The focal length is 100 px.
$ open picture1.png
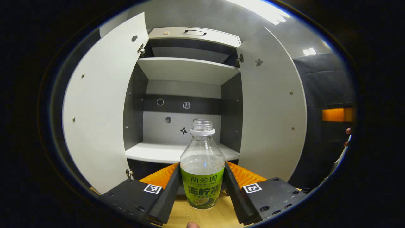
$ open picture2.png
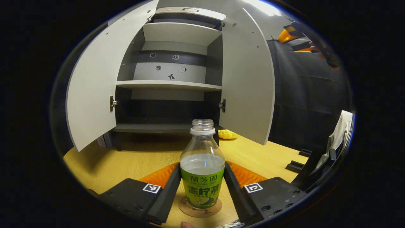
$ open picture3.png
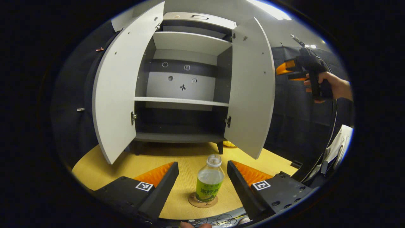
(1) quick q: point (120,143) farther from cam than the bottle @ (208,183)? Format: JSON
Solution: {"value": true}
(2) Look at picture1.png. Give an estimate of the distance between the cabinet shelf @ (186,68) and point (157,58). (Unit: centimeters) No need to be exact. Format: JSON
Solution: {"value_cm": 16}
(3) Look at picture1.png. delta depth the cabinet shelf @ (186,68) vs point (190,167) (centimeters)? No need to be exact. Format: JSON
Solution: {"value_cm": 34}
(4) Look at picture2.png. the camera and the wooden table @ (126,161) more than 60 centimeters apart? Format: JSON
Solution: {"value": false}
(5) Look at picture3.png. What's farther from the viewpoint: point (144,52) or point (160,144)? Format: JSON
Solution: {"value": "point (160,144)"}
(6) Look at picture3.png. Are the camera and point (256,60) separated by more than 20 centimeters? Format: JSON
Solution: {"value": true}
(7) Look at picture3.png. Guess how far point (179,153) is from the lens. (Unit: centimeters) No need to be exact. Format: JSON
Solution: {"value_cm": 52}
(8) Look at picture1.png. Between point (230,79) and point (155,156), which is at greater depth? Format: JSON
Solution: {"value": "point (230,79)"}
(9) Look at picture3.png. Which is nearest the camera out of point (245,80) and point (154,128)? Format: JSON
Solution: {"value": "point (245,80)"}
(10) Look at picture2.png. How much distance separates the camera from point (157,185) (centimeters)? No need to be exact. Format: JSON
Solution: {"value_cm": 7}
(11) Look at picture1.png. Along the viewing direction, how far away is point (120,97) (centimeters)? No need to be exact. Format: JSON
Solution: {"value_cm": 25}
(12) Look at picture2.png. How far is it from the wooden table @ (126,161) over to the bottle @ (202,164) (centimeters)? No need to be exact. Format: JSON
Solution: {"value_cm": 34}
